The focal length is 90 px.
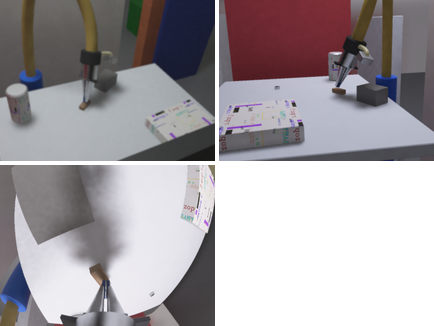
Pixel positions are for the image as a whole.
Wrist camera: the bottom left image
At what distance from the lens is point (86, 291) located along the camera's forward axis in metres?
0.19

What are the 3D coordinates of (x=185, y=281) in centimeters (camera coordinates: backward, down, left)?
(-37.9, 20.3, -43.9)

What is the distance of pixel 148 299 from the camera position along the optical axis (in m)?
0.33

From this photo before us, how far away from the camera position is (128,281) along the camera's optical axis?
0.21m

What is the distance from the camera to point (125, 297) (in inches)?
9.98

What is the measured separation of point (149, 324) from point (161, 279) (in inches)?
21.00

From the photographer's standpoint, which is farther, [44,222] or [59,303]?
[59,303]

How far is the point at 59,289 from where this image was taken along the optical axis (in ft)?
0.55

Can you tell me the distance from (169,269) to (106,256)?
0.24m

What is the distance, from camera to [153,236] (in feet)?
0.57

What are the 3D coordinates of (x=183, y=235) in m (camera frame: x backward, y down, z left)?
(-0.209, -0.027, -0.214)

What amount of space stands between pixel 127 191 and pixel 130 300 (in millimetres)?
312

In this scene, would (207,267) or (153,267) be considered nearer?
(153,267)

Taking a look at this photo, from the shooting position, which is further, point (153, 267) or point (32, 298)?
point (32, 298)

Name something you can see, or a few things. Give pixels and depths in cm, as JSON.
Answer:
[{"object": "block", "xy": [98, 273], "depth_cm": 15.4}, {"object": "box", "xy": [195, 198], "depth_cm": 12.5}, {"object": "nut", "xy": [152, 294], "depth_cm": 29.0}]

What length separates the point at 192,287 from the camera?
326 millimetres

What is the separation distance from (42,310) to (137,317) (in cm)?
65.0

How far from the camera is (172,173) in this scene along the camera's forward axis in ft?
0.39
